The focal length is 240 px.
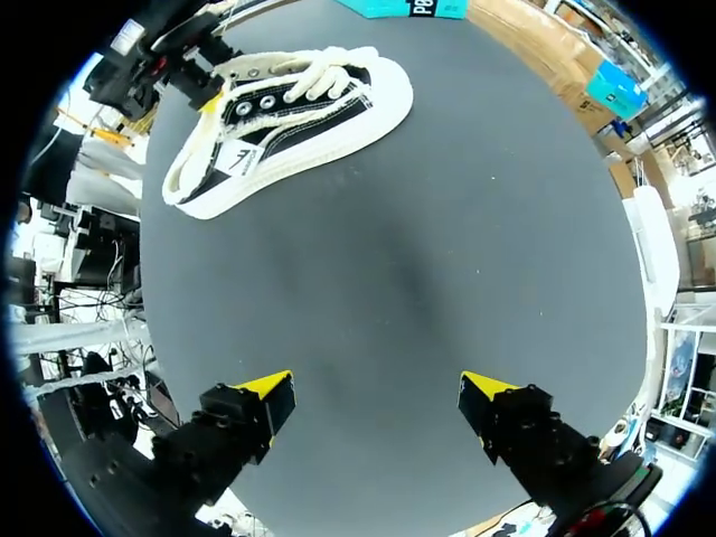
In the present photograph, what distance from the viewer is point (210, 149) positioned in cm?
12.6

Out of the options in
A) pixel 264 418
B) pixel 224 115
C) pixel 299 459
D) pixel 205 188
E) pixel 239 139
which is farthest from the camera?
pixel 299 459

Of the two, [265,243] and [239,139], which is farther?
[265,243]

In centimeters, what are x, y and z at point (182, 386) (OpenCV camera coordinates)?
(-21.7, 11.7, 18.4)

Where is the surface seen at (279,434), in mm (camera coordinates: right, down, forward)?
(-91, 147, 183)

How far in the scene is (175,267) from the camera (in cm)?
19.1

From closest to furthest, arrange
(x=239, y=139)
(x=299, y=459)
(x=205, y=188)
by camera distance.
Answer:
(x=239, y=139) < (x=205, y=188) < (x=299, y=459)

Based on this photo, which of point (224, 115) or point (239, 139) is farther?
point (239, 139)

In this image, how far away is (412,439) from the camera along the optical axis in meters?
0.18

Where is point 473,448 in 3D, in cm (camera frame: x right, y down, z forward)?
(10.4, 16.8, 18.2)

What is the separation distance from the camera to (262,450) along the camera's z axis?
0.07 meters

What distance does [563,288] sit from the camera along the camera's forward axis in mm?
189

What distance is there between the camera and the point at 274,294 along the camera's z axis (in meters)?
0.19

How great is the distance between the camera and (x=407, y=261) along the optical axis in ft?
0.62

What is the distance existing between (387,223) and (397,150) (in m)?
0.08

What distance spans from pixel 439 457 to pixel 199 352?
26.5 centimetres

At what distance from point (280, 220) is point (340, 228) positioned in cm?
5.6

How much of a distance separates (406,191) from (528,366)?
0.20 m

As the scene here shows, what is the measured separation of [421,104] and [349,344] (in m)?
0.26

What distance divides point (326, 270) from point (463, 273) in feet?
0.38

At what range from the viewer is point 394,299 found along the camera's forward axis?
0.19m

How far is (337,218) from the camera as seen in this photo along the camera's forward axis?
0.19 metres

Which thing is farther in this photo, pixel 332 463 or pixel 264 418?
pixel 332 463
